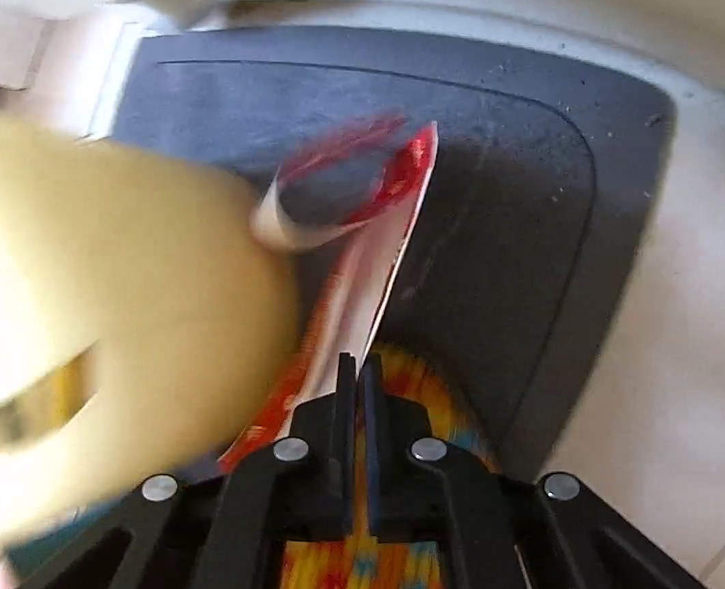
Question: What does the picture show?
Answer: A black two-fingered gripper is over a torn-looking red and white wrapper or packet, with a dark grey mat, a blurry pale yellow object and a colourful patterned item around it.

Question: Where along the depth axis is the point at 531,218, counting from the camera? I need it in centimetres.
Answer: 13.5

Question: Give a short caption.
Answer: Gripper at a red and white wrapper

